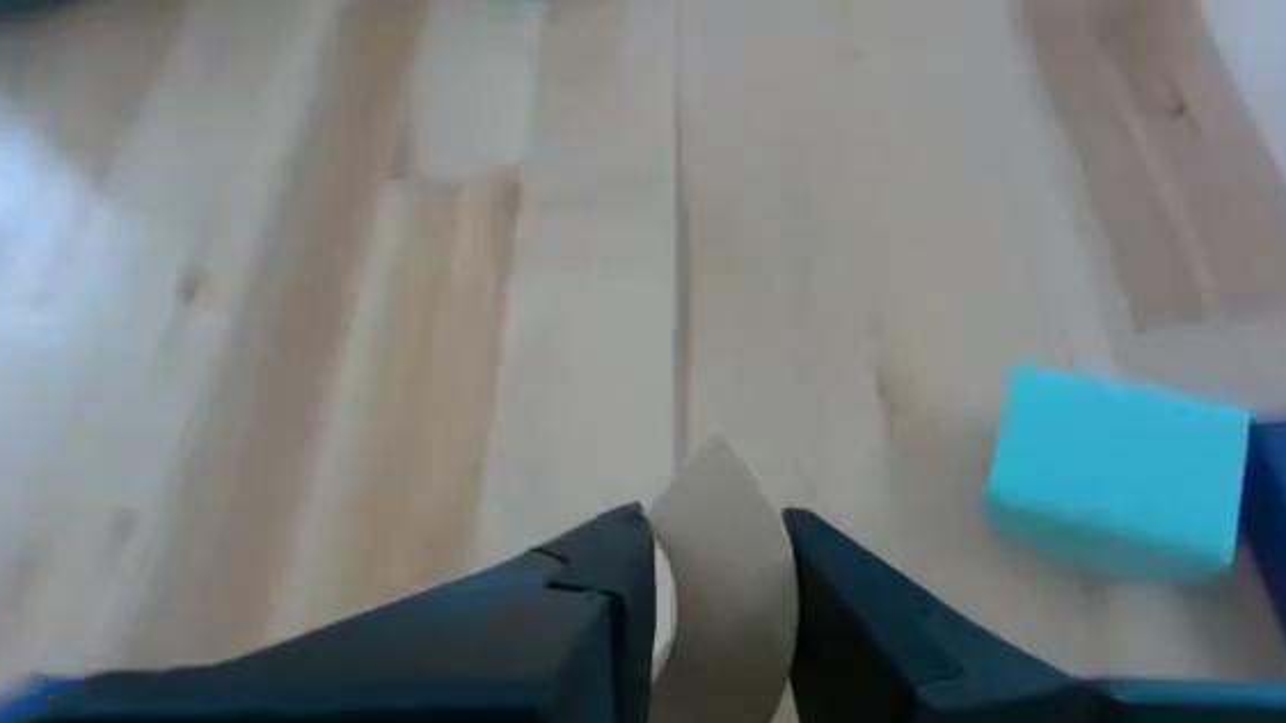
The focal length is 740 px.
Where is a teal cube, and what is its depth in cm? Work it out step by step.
Pixel: (1115, 493)
Edge pixels: (1102, 573), (1133, 388)
Apparent size = √((1133 - 1102)² + (573 - 388)²) = 188 px
Real size ≈ 3.2 cm
Depth = focal length · real size / apparent size = 740 · 3.2 / 188 = 12.6 cm
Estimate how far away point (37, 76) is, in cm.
29.7
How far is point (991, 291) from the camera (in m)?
0.160
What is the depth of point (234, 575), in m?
0.169
